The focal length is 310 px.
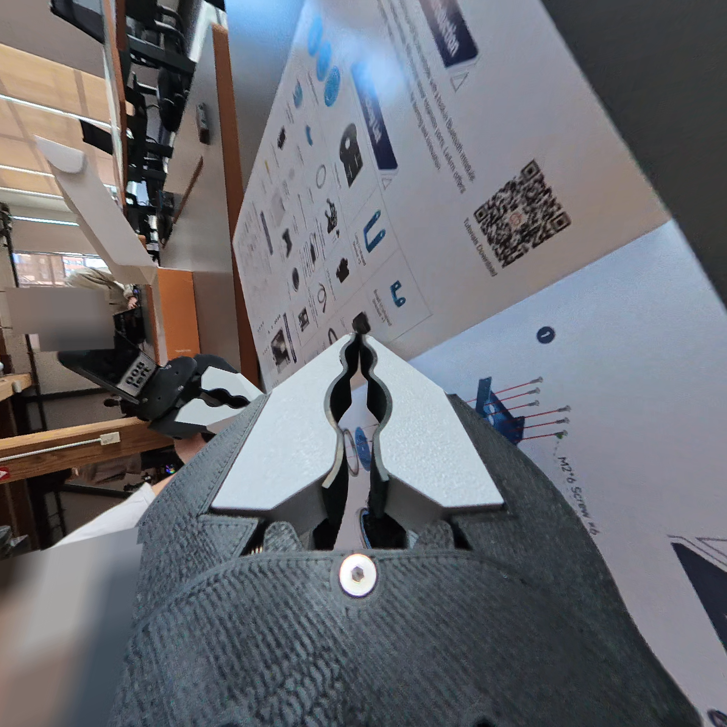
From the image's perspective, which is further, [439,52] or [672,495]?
[439,52]

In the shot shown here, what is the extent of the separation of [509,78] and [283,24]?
0.184m

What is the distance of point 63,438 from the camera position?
8.014 ft

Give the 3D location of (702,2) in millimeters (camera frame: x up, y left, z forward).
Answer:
(72, -68, 61)

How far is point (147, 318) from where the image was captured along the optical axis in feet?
6.808

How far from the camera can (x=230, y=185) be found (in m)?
0.553

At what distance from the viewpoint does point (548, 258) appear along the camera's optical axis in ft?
0.289

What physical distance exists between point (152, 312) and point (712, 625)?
7.122 ft

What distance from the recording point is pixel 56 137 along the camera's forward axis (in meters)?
4.909

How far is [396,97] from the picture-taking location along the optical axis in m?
0.122

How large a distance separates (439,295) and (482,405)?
45 mm

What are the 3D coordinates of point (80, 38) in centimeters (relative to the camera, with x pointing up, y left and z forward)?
(341.8, 297.3, 320.4)

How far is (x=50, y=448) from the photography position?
2402mm

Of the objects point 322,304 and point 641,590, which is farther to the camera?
point 322,304

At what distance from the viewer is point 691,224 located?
0.066 metres

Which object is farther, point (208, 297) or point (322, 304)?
point (208, 297)

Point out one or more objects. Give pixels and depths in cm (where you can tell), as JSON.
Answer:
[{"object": "person", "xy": [102, 283]}, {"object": "orange panel", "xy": [177, 306], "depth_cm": 86.1}]

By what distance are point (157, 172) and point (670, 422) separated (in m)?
4.143
